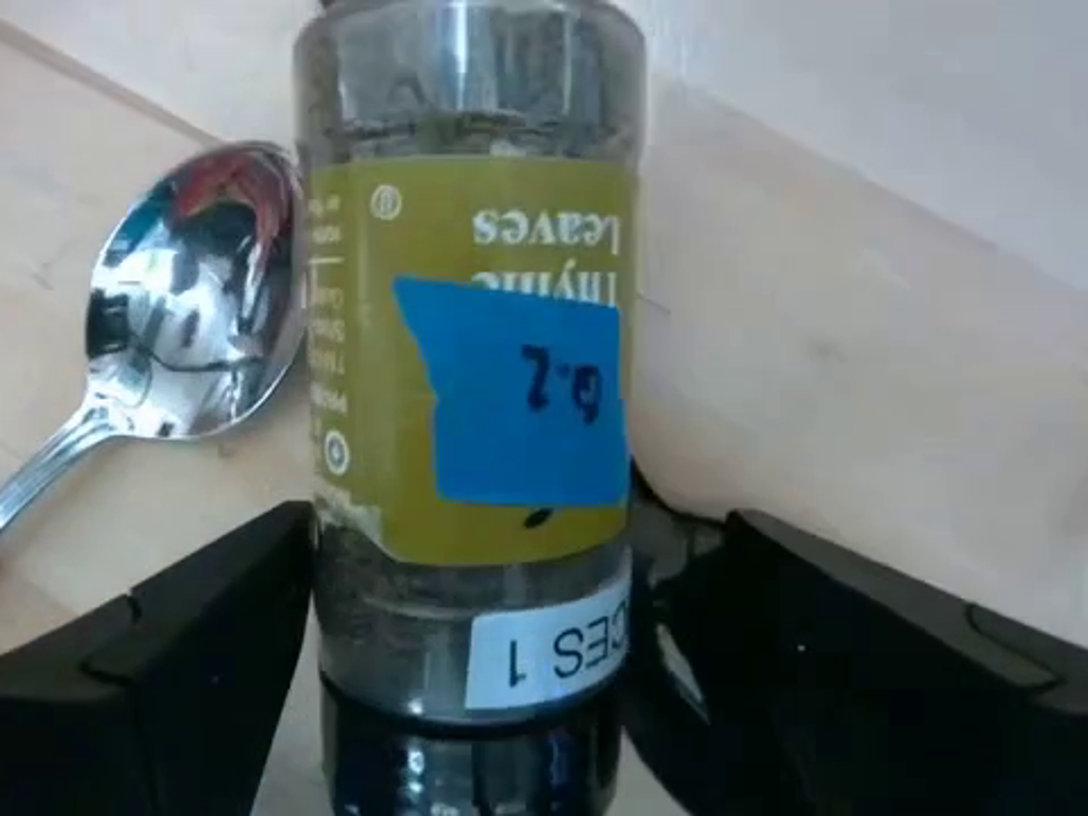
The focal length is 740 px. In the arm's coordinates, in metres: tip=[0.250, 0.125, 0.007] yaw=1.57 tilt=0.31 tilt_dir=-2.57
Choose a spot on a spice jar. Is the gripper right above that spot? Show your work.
Spice jar: pixel (470, 361)
Going straight down, the gripper lands at: (524, 536)
Error right in the picture ~ -0.004 m
Error up in the picture ~ 0.027 m
Picture right, in the arm's axes = (cos(yaw), sin(yaw)) = (cos(1.57), sin(1.57)) = (0.001, 1.000)
Picture up, in the arm's axes = (-sin(yaw), cos(yaw)) = (-1.000, 0.001)
Move = error right * picture right + error up * picture up = -0.004 * (0.001, 1.000) + 0.027 * (-1.000, 0.001) = (-0.027, -0.004) m
Target = tip + move = (0.250, 0.125) + (-0.027, -0.004) = (0.223, 0.121) m
Length of the move = sqrt((-0.027)**2 + (-0.004)**2) = 0.027 m
Lined up (within 0.02 m)? 0.027 >= 0.02, so no
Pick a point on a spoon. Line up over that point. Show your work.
Spoon: pixel (191, 295)
Going straight down, the gripper lands at: (524, 536)
Error right in the picture ~ -0.051 m
Error up in the picture ~ 0.036 m
Picture right, in the arm's axes = (cos(yaw), sin(yaw)) = (cos(1.57), sin(1.57)) = (0.001, 1.000)
Picture up, in the arm's axes = (-sin(yaw), cos(yaw)) = (-1.000, 0.001)
Move = error right * picture right + error up * picture up = -0.051 * (0.001, 1.000) + 0.036 * (-1.000, 0.001) = (-0.036, -0.051) m
Target = tip + move = (0.250, 0.125) + (-0.036, -0.051) = (0.214, 0.074) m
Length of the move = sqrt((-0.036)**2 + (-0.051)**2) = 0.062 m
Lined up already (within 0.02 m)? 0.062 >= 0.02, so no
